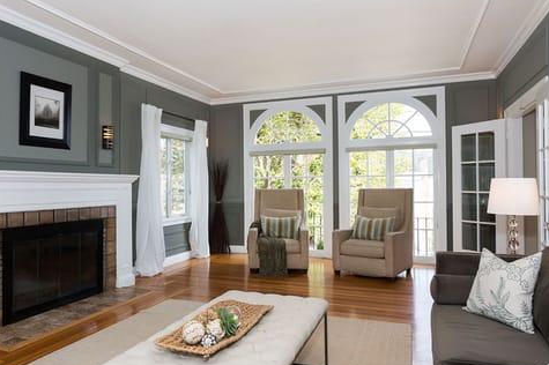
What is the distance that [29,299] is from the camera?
3.46 meters

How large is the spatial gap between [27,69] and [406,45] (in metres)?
3.91

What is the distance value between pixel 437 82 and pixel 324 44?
2332 millimetres

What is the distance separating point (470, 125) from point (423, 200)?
1.35 metres

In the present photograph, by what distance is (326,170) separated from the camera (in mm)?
6396

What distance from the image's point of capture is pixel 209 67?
5184 millimetres

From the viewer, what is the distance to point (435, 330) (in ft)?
7.35

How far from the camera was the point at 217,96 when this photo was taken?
6.78 meters

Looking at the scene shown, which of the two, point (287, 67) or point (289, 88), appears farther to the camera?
point (289, 88)

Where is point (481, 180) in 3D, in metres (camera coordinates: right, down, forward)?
(2.56, -0.02, 5.05)

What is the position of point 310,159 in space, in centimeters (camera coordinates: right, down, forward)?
(58, -37, 659)

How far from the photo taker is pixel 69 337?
9.85 feet

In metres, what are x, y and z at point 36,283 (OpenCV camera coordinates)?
(-2.21, 0.94, 3.53)

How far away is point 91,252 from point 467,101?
5356 millimetres

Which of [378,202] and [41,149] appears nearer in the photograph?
[41,149]

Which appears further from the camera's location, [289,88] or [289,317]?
[289,88]

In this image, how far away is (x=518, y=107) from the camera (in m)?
4.45

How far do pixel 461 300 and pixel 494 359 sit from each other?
2.74 ft

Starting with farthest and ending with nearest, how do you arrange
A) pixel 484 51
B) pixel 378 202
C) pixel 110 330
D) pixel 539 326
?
pixel 378 202
pixel 484 51
pixel 110 330
pixel 539 326

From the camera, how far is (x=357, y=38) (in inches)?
168

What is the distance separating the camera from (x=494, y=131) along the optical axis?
487cm

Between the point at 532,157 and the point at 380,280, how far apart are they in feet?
7.52

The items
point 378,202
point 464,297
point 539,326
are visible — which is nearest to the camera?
point 539,326
